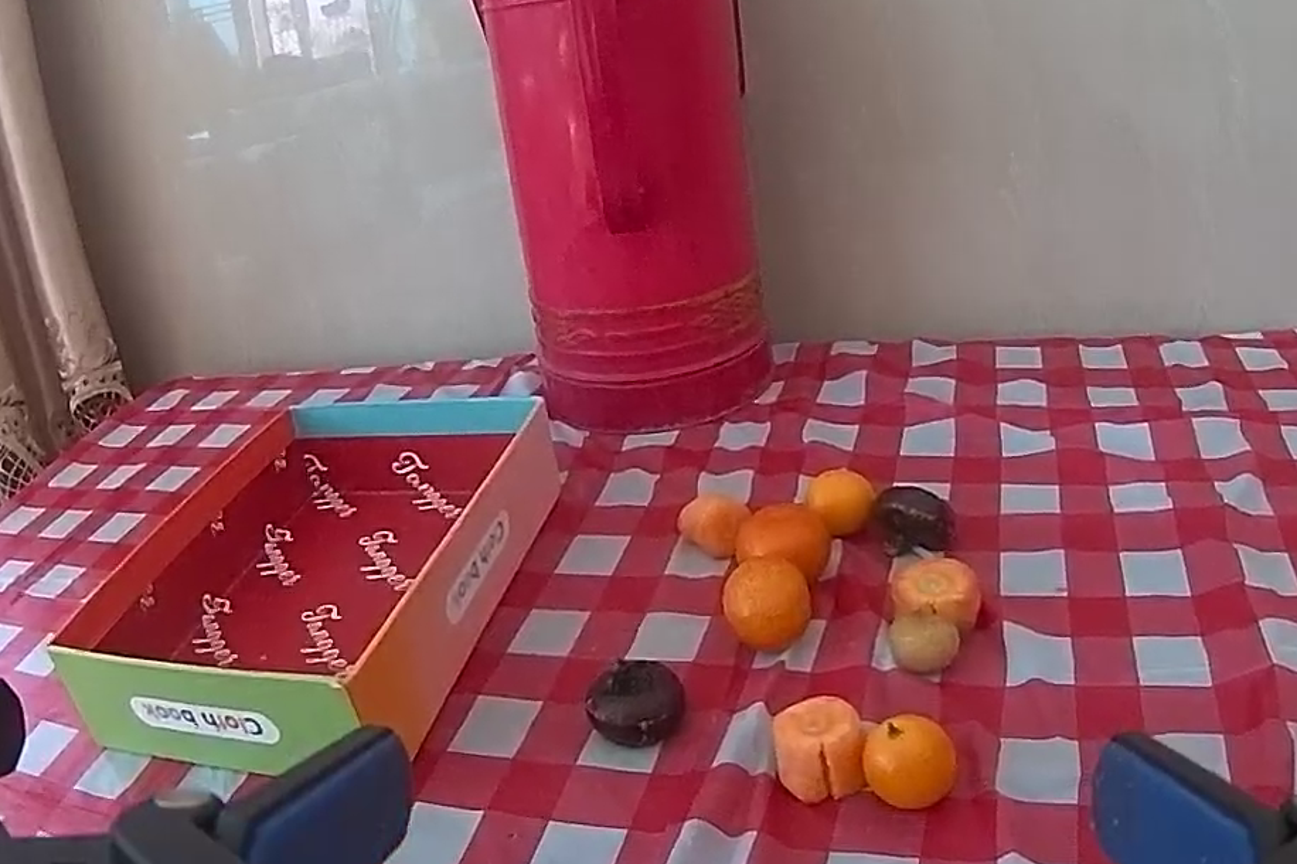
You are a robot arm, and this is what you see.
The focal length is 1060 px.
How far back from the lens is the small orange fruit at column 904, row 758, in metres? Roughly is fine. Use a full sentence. The z-distance from the camera to the small orange fruit at column 904, row 758 is 0.34m.
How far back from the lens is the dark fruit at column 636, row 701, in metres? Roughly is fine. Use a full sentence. The z-distance from the camera to the dark fruit at column 636, row 701 is 0.39m.
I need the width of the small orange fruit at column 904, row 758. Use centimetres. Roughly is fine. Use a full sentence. The small orange fruit at column 904, row 758 has a width of 3cm.
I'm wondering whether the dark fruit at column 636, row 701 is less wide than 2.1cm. No.
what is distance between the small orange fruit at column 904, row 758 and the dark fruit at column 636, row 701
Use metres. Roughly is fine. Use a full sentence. The distance of the small orange fruit at column 904, row 758 from the dark fruit at column 636, row 701 is about 0.11m.
